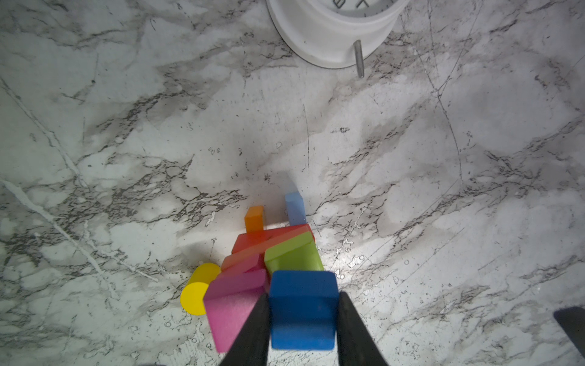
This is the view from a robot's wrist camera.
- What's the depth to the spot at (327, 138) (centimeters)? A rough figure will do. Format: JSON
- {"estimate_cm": 20}
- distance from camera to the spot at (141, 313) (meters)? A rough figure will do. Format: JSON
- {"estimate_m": 0.20}
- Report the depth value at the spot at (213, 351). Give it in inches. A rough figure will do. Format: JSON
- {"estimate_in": 9}
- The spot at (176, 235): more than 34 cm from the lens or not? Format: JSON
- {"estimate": false}
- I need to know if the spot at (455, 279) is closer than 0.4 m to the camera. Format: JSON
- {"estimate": true}
